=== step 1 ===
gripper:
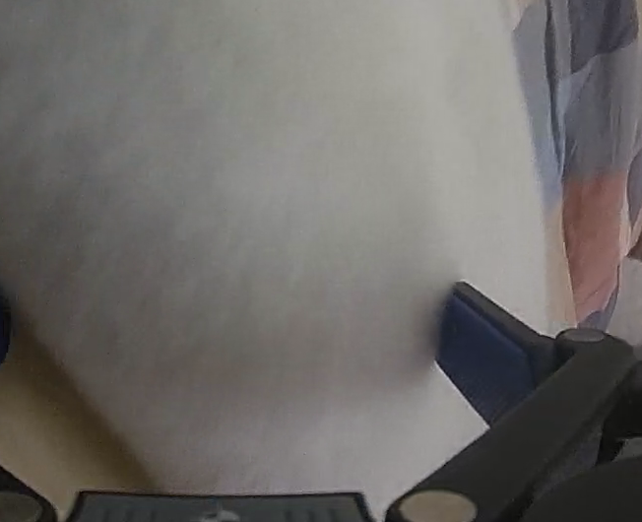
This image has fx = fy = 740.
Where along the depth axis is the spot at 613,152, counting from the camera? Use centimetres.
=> 92.5 centimeters
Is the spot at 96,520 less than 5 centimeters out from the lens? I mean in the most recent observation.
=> no
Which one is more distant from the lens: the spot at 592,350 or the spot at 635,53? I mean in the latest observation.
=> the spot at 635,53
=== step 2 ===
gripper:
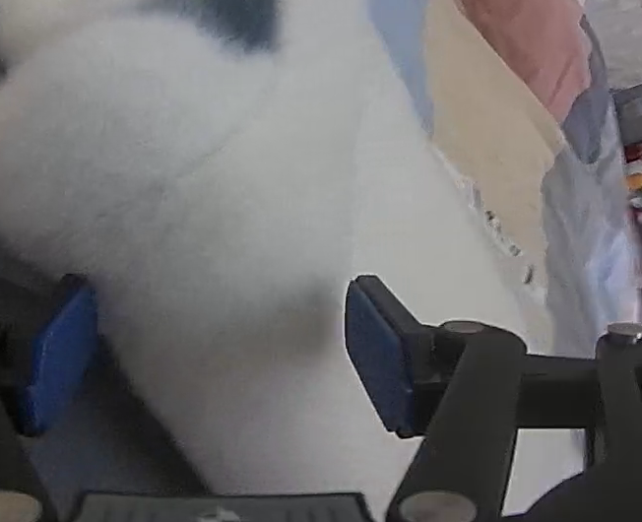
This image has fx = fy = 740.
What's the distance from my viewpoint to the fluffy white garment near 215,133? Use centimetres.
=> 14.7 centimeters
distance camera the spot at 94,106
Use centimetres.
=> 13.7 centimeters
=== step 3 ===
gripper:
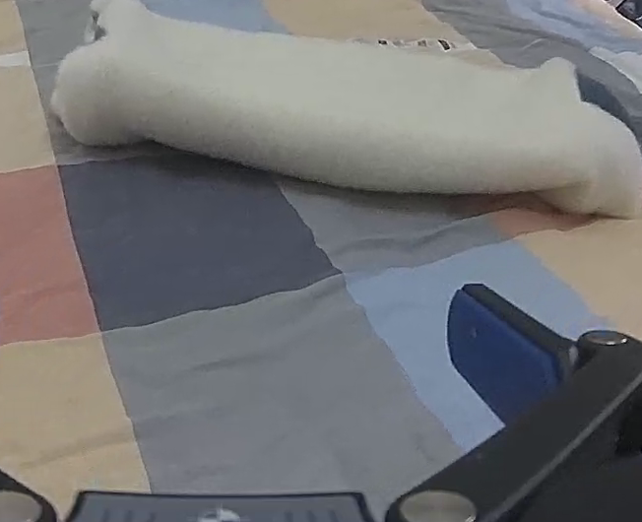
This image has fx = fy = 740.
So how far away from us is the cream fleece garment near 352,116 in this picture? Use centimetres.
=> 54.8 centimeters
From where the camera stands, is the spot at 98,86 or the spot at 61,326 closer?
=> the spot at 61,326
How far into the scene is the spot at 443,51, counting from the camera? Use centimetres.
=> 88.0 centimeters
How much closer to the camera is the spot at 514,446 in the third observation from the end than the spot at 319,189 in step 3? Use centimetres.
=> 48.8 centimeters
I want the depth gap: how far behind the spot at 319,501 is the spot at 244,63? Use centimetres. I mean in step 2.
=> 8.8 centimeters
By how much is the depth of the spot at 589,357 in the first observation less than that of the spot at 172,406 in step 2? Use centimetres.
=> 8.2 centimeters
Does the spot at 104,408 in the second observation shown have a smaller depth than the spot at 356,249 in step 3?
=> yes
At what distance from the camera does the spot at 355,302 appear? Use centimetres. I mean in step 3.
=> 46.4 centimeters
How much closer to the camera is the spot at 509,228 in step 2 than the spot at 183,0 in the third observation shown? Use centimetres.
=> 28.4 centimeters
